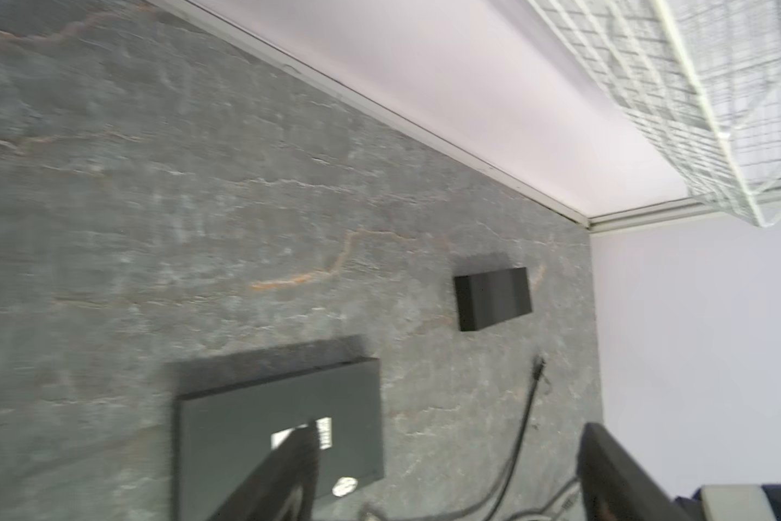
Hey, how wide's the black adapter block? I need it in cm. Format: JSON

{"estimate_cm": 6.6}

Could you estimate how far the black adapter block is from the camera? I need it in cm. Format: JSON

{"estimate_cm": 49.0}

